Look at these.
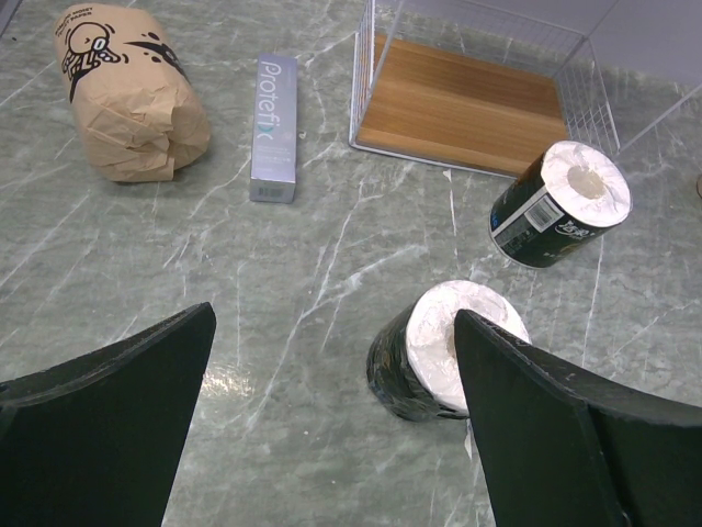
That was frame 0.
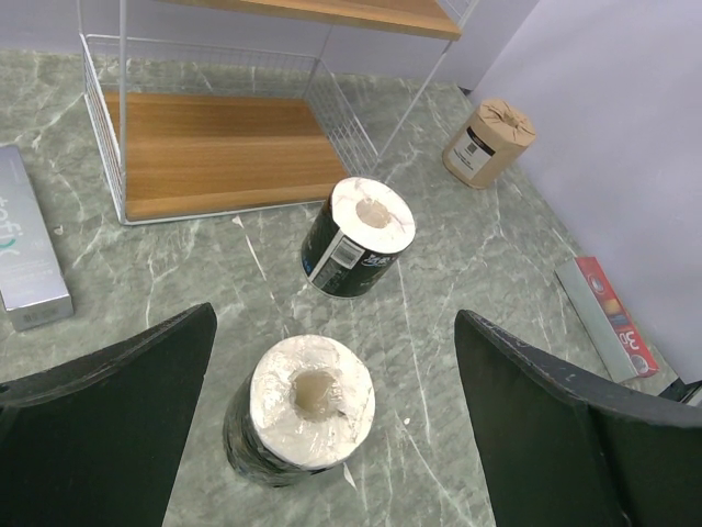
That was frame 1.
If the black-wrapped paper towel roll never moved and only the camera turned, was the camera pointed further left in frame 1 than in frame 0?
no

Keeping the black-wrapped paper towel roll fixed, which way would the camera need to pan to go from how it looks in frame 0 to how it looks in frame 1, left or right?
right

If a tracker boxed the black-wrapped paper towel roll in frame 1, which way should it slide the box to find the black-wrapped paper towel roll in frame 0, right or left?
right

